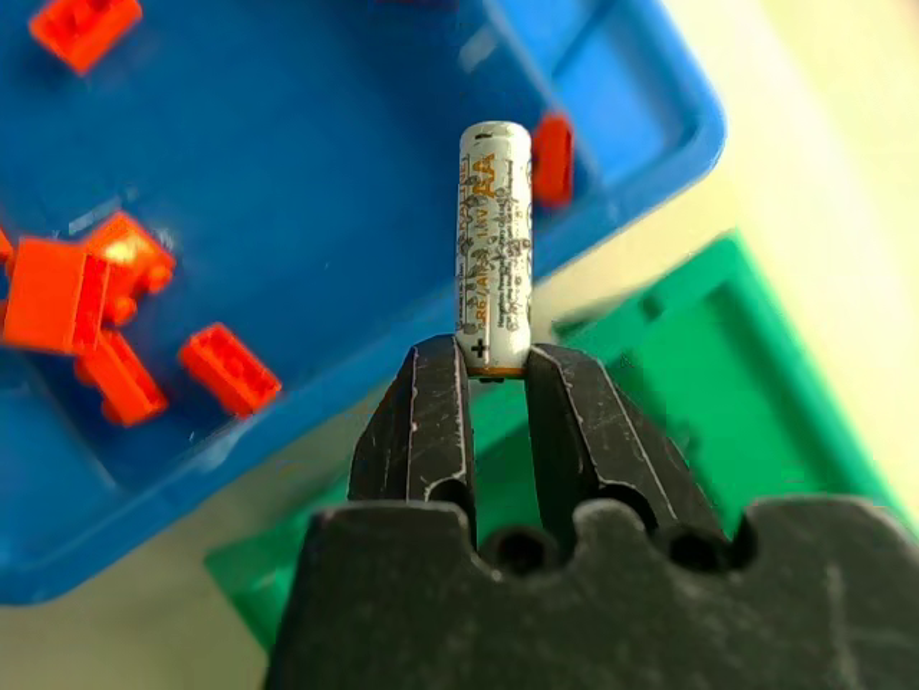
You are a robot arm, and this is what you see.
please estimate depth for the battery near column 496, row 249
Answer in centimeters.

10.8

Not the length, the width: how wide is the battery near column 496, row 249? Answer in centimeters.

1.5

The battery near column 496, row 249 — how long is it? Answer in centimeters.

5.2

